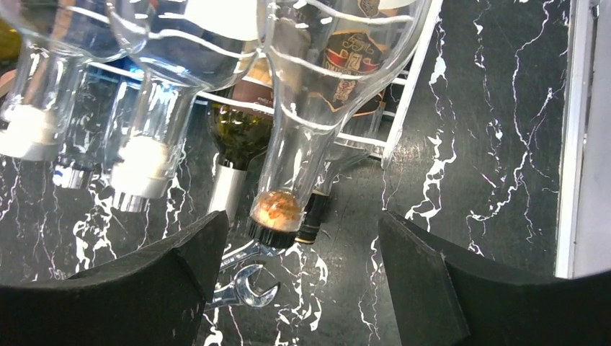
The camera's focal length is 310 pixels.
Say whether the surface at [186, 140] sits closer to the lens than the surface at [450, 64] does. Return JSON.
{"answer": false}

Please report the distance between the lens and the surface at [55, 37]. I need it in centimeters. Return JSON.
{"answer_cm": 20.2}

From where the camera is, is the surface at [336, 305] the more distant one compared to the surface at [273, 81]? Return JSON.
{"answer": true}

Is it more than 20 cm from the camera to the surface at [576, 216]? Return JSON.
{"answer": true}

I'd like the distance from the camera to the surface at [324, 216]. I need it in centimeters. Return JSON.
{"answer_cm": 33.0}

